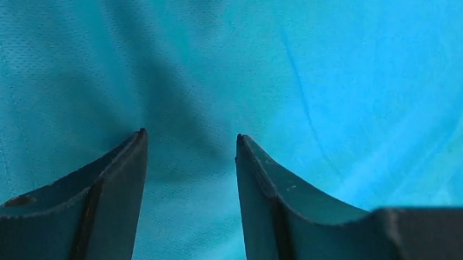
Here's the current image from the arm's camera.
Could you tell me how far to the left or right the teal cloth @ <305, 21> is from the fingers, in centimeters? Right 5.7 cm
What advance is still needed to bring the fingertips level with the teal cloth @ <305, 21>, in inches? 2.4 in
